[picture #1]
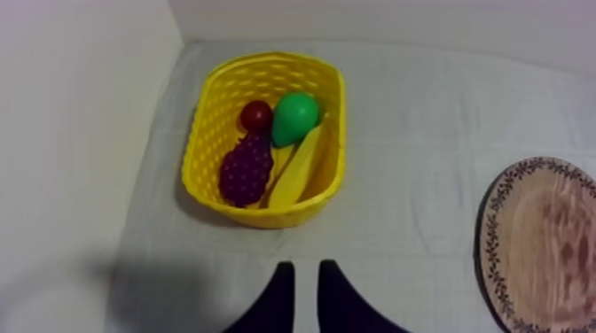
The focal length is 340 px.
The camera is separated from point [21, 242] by 0.274 m.
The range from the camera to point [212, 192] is 0.422 m.
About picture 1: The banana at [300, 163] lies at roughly 0.445 m from the camera.
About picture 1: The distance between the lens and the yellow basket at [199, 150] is 0.414 m.
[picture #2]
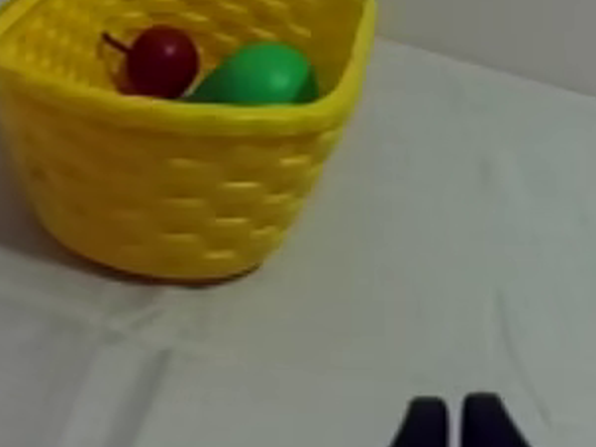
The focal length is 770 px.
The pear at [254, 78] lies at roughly 0.438 m from the camera.
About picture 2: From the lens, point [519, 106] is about 0.606 m away.
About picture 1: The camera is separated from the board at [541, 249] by 0.401 m.
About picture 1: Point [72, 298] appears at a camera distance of 0.352 m.
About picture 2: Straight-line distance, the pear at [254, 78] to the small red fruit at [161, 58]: 0.071 m.
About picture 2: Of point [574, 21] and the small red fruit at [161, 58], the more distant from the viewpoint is point [574, 21].
